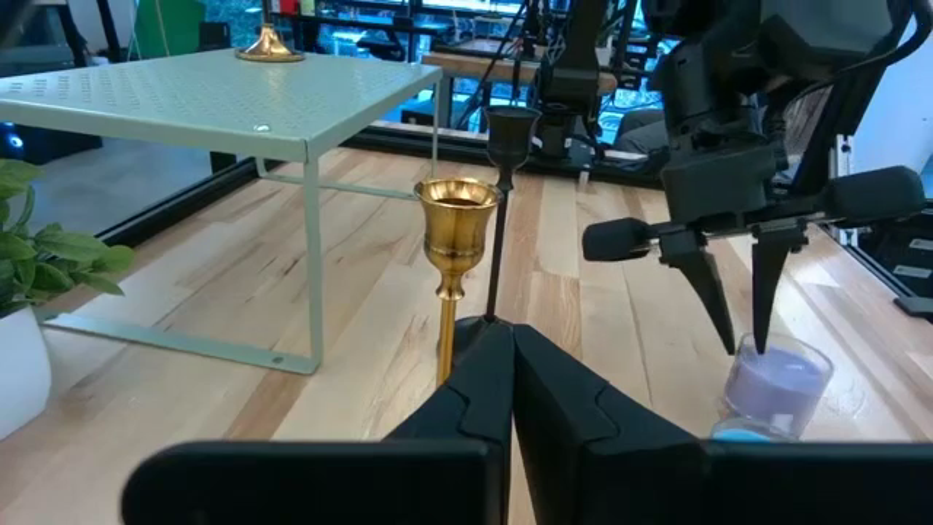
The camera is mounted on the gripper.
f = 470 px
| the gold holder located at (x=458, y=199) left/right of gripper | Left. |
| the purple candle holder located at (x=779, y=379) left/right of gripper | Right. |
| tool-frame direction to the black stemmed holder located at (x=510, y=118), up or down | Up. |
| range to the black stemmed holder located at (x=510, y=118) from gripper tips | 0.187 m. |
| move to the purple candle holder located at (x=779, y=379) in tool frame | Right 0.181 m; down 0.109 m; forward 0.153 m. |
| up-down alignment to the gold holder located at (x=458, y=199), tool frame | Up 0.017 m. |
